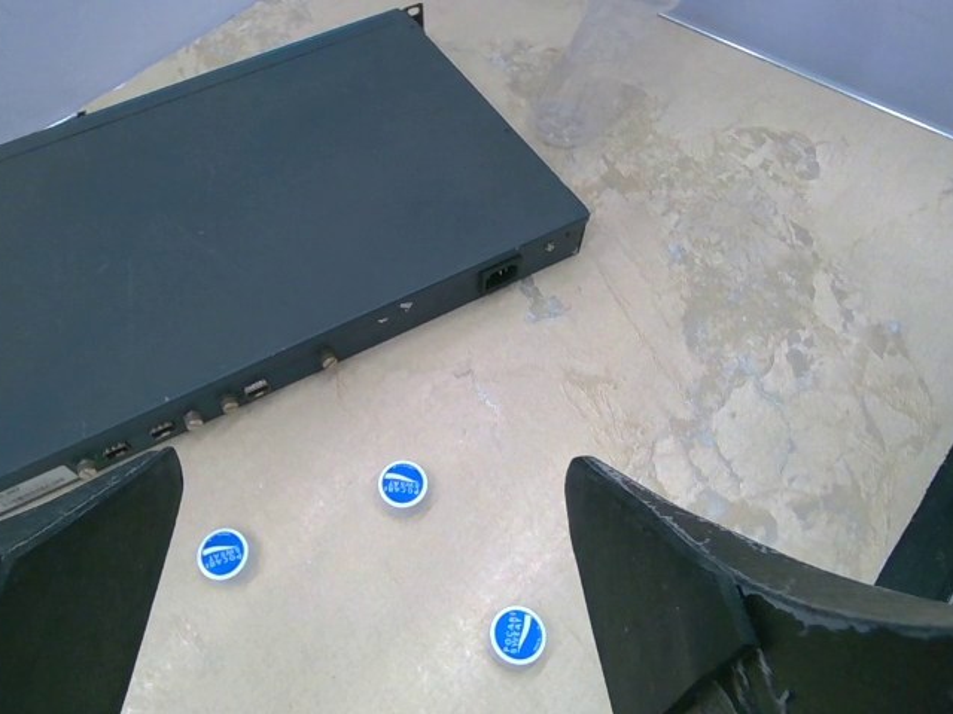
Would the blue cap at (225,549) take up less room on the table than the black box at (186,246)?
Yes.
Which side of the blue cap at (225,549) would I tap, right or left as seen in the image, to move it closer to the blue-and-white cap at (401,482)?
Left.
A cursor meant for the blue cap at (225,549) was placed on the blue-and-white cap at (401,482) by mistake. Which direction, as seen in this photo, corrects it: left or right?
Left.
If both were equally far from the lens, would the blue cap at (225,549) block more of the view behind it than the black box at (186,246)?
No.
